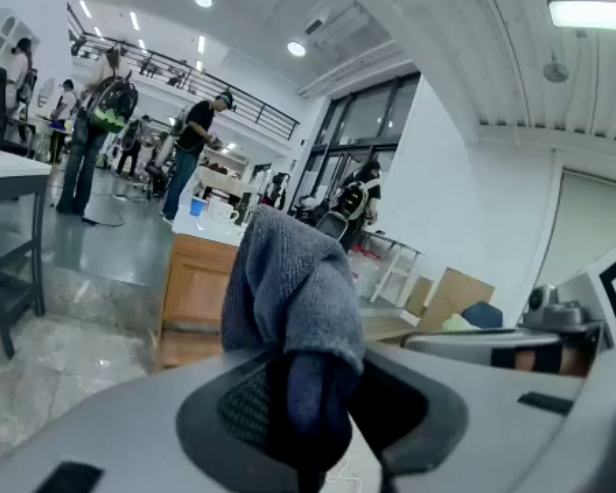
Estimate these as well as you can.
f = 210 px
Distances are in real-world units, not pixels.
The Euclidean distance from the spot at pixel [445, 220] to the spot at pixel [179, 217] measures 2.8 m.
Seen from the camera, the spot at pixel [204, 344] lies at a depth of 1.0 m.
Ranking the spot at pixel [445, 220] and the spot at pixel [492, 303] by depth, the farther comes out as the spot at pixel [445, 220].
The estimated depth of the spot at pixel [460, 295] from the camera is 2.0 m.
